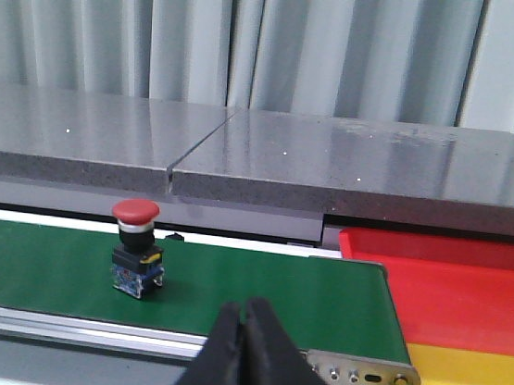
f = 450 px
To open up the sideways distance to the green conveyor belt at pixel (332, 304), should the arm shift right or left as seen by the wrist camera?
Left
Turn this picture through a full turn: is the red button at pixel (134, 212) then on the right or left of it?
Left
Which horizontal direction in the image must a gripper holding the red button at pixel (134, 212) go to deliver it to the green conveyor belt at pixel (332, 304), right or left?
Right
